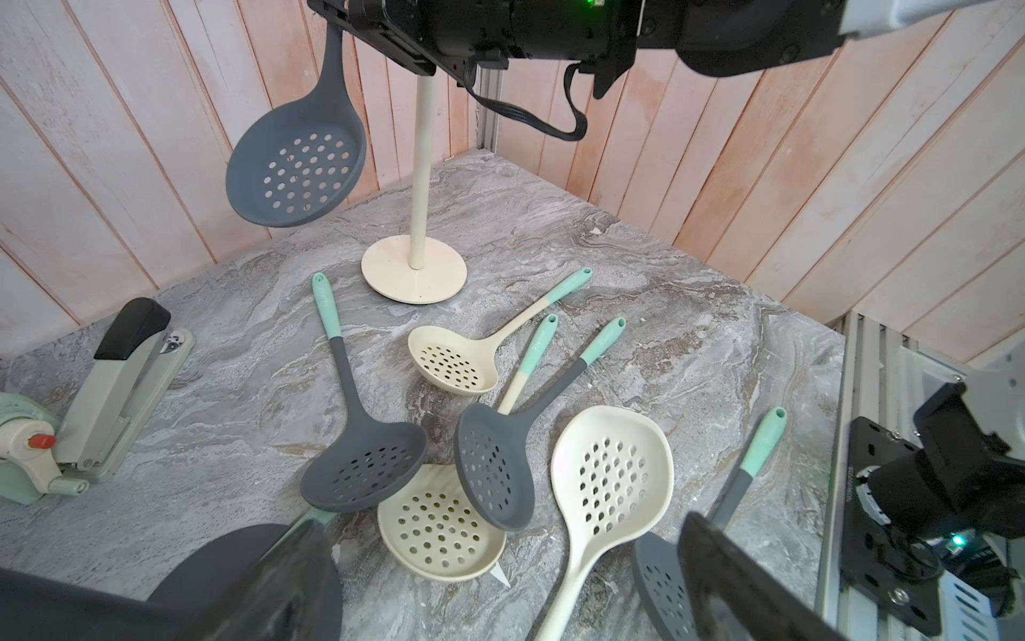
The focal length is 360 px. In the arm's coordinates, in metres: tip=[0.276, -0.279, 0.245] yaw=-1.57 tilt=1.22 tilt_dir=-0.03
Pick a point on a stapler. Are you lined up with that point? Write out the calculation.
Stapler: at (126, 377)
Spot straight below the gripper: (473, 630)
Error right in the picture: about -0.316 m
Error up in the picture: about 0.157 m
Picture right, in the arm's axes = (cos(yaw), sin(yaw)) = (cos(-1.57), sin(-1.57)) = (0.001, -1.000)
Picture up, in the arm's axes = (-sin(yaw), cos(yaw)) = (1.000, 0.001)
Move = error right * picture right + error up * picture up = -0.316 * (0.001, -1.000) + 0.157 * (1.000, 0.001) = (0.157, 0.316) m
Target = tip + move = (0.276, -0.279) + (0.157, 0.316) = (0.433, 0.037) m
Length of the move = sqrt(0.157^2 + 0.316^2) = 0.353 m
Lined up (within 0.02 m)? 0.353 >= 0.02, so no
